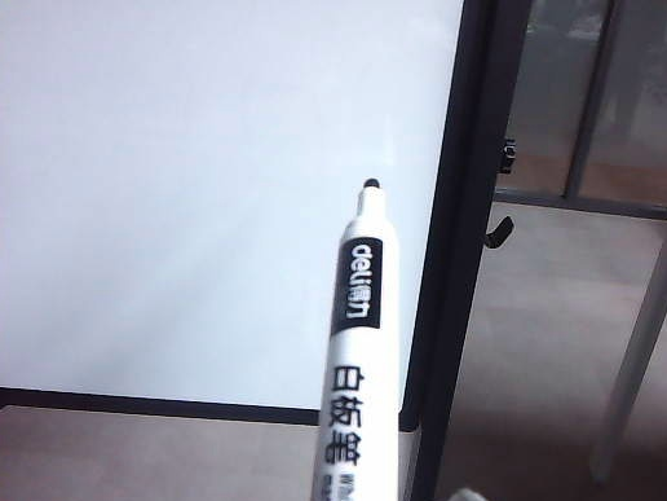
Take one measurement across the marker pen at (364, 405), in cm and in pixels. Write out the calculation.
True span ≈ 1.3 cm
Opposite edges: (322, 400), (398, 409)
Span in the image = √((398 − 322)² + (409 − 400)²) = 77 px
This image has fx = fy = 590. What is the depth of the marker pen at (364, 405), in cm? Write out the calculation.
Depth = focal length × true span / span in the image = 590 × 1.3 / 77 = 10.0 cm
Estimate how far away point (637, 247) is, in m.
2.926
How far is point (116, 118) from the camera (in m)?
0.363
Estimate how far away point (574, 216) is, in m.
3.246
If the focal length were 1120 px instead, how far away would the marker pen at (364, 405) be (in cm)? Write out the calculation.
Depth = focal length × true span / span in the image = 1120 × 1.3 / 77 = 18.9 cm
